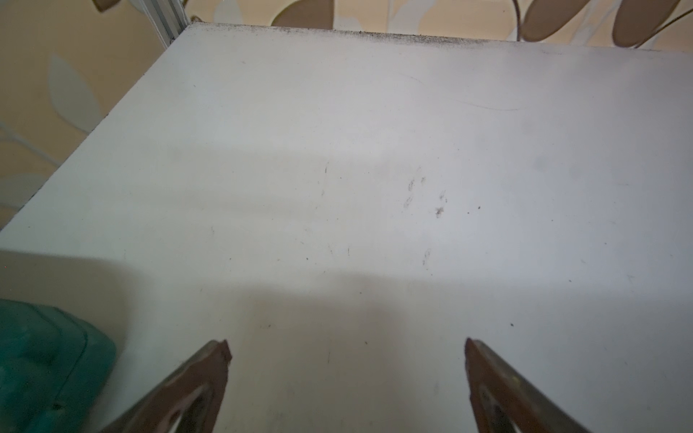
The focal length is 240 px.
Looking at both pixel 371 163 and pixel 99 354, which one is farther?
pixel 371 163

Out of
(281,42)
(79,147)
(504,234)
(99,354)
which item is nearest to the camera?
(99,354)

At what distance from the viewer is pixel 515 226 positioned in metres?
0.181

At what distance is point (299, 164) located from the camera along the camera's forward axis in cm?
21.1

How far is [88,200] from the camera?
189mm

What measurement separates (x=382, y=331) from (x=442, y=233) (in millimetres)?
79

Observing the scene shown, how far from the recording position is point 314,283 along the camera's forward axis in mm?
157

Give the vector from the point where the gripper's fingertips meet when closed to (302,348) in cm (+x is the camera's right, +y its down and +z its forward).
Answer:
(-2.5, 2.1, 4.3)

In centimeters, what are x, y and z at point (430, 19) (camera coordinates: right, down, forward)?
(12.9, -27.7, 36.4)

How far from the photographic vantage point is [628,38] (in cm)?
33.1

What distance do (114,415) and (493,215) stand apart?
0.842 feet

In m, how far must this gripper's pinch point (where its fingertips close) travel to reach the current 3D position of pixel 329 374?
0.049

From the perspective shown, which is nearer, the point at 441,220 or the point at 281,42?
the point at 441,220

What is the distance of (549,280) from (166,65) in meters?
0.437

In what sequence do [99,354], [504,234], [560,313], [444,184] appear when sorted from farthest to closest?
[444,184], [504,234], [560,313], [99,354]

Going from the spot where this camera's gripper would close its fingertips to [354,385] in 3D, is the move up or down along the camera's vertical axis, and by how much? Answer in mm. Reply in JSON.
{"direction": "down", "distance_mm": 35}

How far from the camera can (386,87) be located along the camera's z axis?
276 millimetres

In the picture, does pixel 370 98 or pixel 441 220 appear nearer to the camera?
pixel 441 220

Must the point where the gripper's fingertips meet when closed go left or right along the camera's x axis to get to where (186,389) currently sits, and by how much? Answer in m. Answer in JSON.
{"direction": "left", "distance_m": 0.047}

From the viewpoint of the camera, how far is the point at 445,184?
20.1cm

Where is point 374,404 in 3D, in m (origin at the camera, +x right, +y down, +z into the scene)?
(0.015, 0.092, 0.126)

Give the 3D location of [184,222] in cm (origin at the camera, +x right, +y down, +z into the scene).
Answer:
(-11.9, 0.5, 17.8)

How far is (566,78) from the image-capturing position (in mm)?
290

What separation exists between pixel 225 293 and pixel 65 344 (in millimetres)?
66

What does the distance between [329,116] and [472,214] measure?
0.160 meters

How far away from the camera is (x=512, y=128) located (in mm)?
238

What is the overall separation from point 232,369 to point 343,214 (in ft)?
0.369
